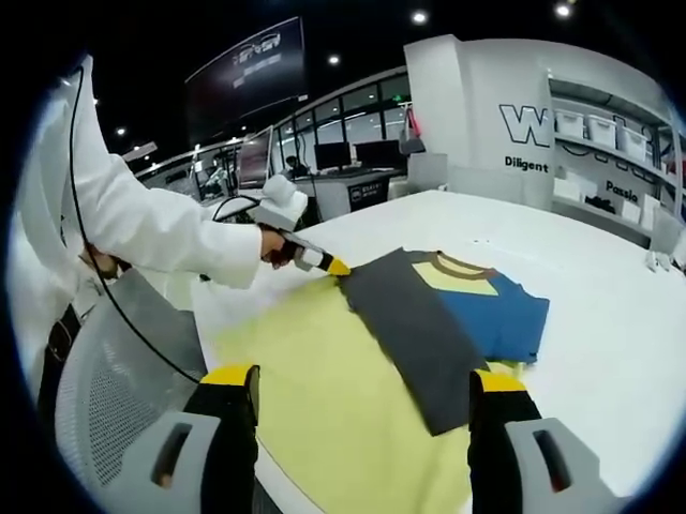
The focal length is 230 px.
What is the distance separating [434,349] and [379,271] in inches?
7.67

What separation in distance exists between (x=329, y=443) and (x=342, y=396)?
0.055 metres

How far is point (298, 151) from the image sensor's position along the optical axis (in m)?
4.900

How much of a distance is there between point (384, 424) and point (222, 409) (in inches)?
6.35

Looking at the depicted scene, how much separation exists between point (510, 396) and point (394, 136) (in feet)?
12.705

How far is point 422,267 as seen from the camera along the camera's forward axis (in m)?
0.411

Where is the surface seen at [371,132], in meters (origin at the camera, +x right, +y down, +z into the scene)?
(0.284, -2.393, 3.489)

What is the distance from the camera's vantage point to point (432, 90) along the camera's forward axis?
74.93 inches

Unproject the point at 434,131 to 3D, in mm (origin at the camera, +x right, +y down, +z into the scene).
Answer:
(907, -1560, 2136)

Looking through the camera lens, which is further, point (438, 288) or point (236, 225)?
point (438, 288)

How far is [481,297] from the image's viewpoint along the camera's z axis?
0.307 m

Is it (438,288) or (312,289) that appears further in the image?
(312,289)

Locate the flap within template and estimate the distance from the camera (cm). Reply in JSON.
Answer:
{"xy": [322, 396], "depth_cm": 20.6}

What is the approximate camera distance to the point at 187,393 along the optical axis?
0.631 feet

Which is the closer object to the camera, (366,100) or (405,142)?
(405,142)

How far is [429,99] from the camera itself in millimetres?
1985

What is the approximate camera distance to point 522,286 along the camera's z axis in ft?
1.028

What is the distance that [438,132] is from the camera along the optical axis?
2107mm
